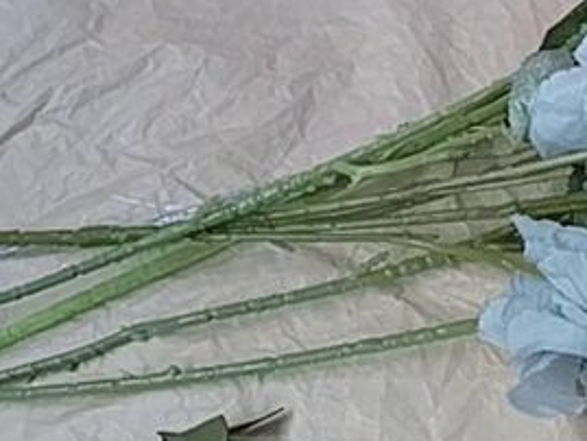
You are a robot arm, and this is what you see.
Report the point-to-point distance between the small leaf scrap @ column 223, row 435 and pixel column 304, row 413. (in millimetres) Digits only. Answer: 31
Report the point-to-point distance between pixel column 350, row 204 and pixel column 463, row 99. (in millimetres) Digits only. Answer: 60
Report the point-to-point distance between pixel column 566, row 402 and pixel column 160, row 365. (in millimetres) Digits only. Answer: 138
